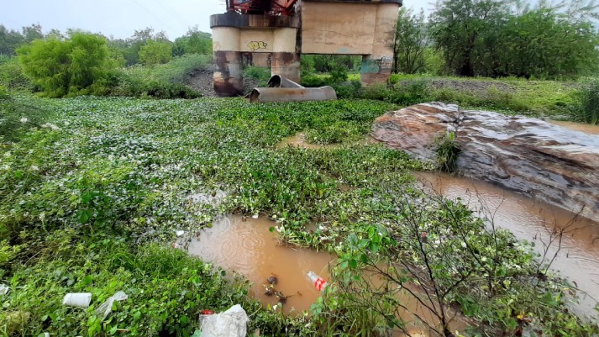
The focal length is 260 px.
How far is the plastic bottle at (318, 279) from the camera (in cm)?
255.1
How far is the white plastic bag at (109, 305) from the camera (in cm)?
186.1
